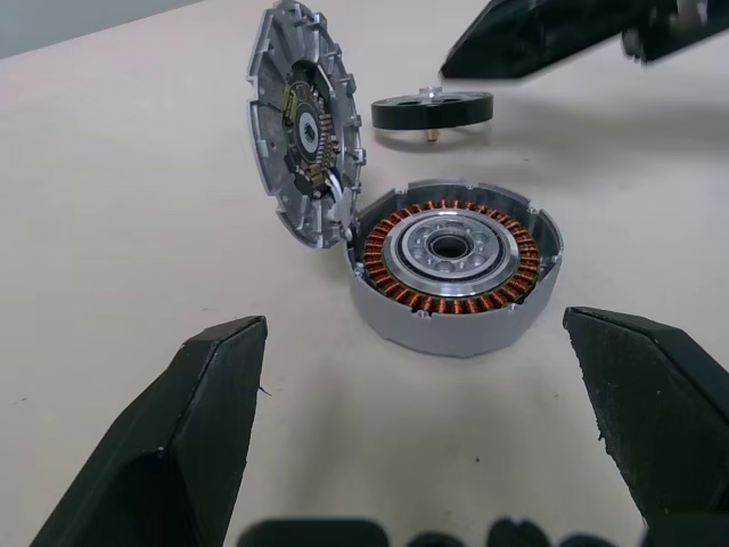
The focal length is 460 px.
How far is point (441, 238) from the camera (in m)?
0.183
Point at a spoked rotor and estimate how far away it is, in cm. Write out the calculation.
Pixel: (433, 111)
Opposite edges: (371, 113), (492, 113)
Size in pixels = 492 − 371 = 121 px
True size ≈ 7.2 cm
Distance = focal length × true size / size in pixels = 460 × 7.2 / 121 = 27.4 cm
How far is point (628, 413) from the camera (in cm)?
8.1
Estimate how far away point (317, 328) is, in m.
0.177
